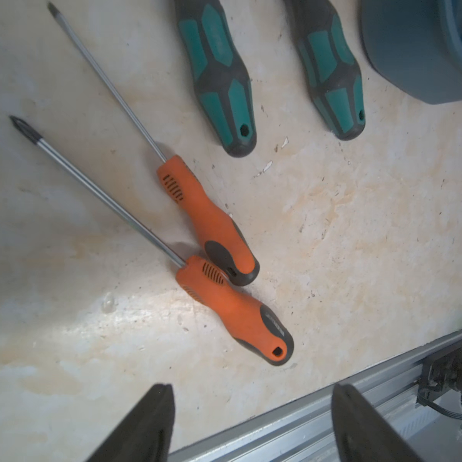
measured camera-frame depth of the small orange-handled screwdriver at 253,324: 16.4 cm
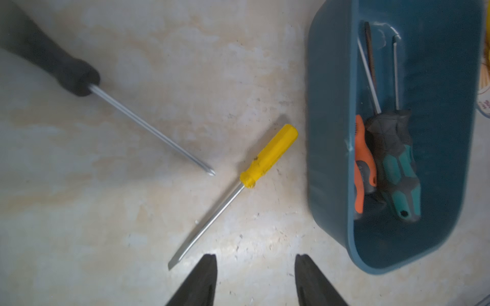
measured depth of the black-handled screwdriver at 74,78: 10.3 cm
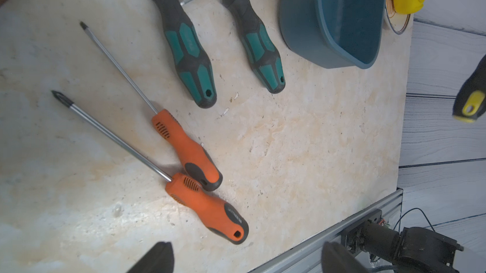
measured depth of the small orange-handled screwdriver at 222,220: 18.5 cm
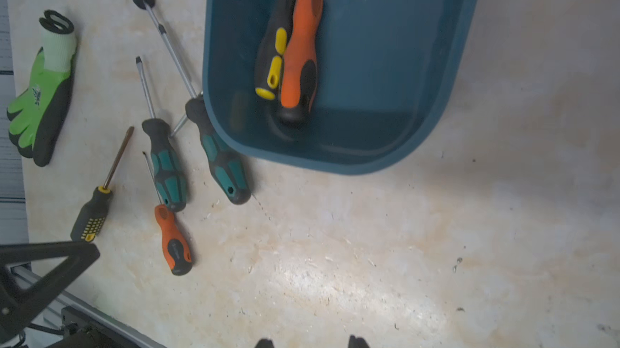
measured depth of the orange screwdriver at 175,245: 27.5 cm
